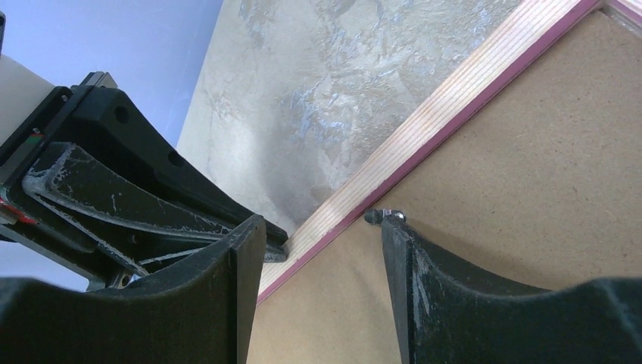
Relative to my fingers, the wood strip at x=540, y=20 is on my right.
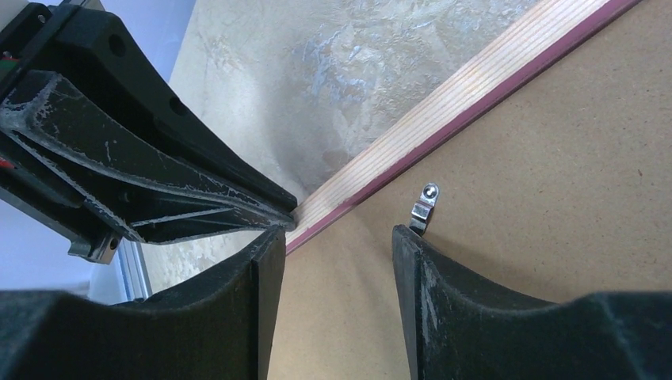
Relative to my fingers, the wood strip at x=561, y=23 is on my right.
